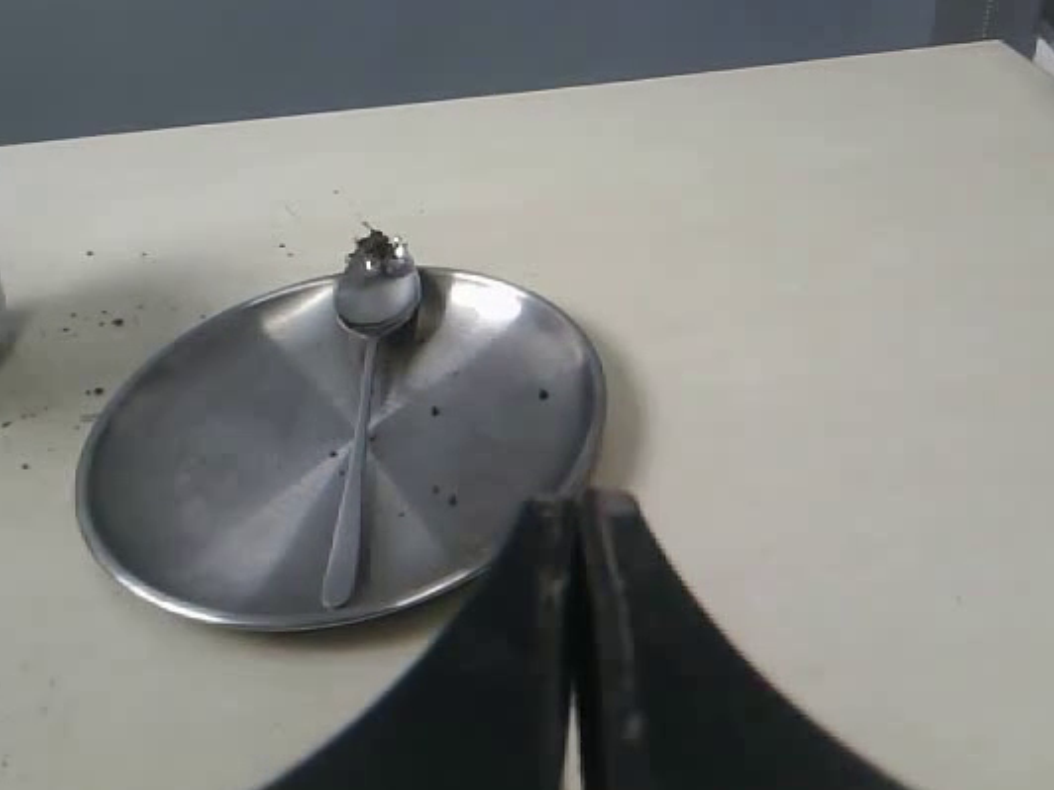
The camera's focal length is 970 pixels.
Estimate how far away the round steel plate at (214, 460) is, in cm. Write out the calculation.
Actual span ≈ 19.6 cm
Edge pixels: (81, 529), (600, 369)
Apparent span = √((600 − 81)² + (529 − 369)²) = 543 px
Distance from the camera = focal length × actual span / apparent span = 970 × 19.6 / 543 = 35.0 cm
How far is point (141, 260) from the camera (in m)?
0.52
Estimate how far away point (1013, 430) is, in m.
0.38
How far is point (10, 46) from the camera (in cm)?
85.8
